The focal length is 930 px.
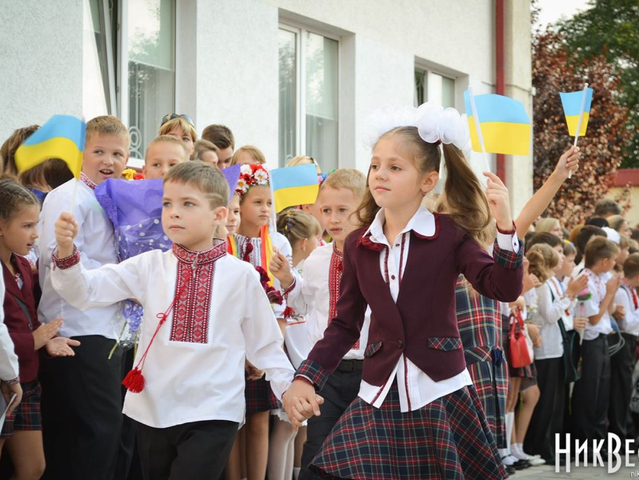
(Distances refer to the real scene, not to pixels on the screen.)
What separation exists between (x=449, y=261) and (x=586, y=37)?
37080 millimetres

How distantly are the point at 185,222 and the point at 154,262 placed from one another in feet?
0.84

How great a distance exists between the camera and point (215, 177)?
429 centimetres

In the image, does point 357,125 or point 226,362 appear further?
point 357,125

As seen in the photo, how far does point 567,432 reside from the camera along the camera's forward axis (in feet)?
29.4

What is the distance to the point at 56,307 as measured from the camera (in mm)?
4734

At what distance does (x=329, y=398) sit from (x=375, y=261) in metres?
1.28

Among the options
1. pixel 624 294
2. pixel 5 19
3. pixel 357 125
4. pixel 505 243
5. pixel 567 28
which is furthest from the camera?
pixel 567 28

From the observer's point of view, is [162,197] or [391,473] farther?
[162,197]

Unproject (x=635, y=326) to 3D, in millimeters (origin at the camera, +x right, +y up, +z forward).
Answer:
(3178, -868, 9357)

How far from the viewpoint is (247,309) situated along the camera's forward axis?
165 inches

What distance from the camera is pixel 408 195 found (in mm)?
3730

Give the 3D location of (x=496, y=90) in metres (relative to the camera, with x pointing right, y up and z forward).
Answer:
(2.67, 2.25, 14.05)

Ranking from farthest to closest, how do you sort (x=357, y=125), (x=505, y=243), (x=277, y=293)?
(x=357, y=125) → (x=277, y=293) → (x=505, y=243)

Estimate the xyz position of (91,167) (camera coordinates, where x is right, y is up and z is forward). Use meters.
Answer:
(-1.24, 0.39, 5.08)

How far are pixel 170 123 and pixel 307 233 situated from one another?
1.23 metres

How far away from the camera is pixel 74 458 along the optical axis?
4710mm

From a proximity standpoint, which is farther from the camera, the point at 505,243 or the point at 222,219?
the point at 222,219

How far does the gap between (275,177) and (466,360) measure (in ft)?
5.50

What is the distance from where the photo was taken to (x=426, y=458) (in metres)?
3.48

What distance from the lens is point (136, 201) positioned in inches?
186

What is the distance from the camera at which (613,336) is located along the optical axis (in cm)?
916

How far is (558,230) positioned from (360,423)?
6.09 metres
